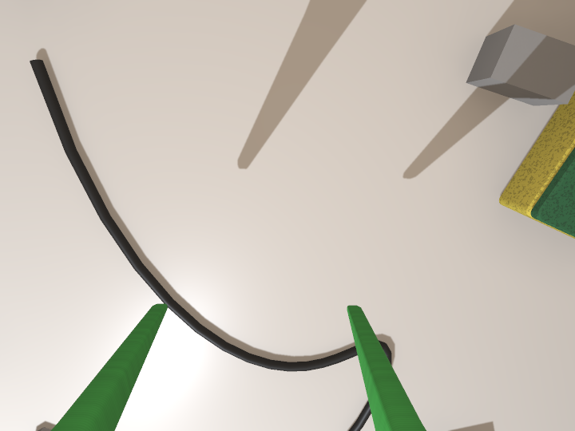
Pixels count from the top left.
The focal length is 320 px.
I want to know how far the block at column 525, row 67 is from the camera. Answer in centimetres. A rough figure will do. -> approx. 15 centimeters
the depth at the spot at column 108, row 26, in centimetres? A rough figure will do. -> approx. 16 centimeters
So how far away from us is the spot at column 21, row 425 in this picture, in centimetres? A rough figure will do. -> approx. 24 centimeters
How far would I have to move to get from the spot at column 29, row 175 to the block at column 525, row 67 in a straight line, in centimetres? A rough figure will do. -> approx. 26 centimeters
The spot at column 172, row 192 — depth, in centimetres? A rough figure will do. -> approx. 19 centimeters
